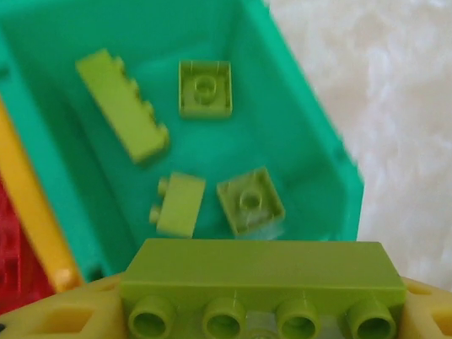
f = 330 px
Question: If a marble started at the lime green lego near (130, 115) and rolled straight toward the left edge of the photo, would it cross the photo's centre line?
Answer: No

Question: Suppose the robot wants the green container near (158, 17) dead centre in its view. Should it rotate the camera right or left?
Answer: Left

Question: Poking the long lime-green studded plastic brick near (210, 304) so it drifts away from the lime green lego near (130, 115): left or right side, as the camera sees it?
Answer: Left

Question: If both were identical tools, which would look larger to this wrist camera, the lime green lego near (130, 115) or the long lime-green studded plastic brick near (210, 304)?
Answer: The long lime-green studded plastic brick

